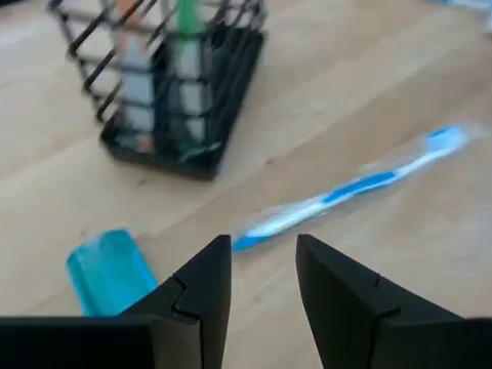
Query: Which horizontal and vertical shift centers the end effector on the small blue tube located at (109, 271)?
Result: Left 7.0 cm, then down 3.9 cm.
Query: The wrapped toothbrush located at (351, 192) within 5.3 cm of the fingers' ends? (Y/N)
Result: N.
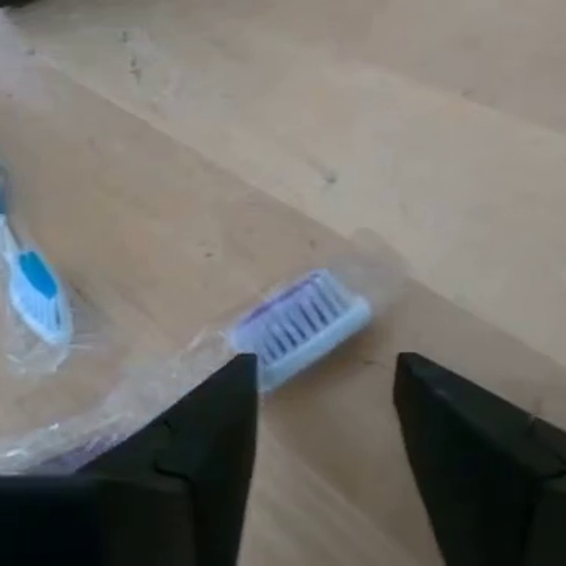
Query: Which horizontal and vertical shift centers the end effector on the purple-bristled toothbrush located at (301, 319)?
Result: Left 0.6 cm, then up 0.8 cm.
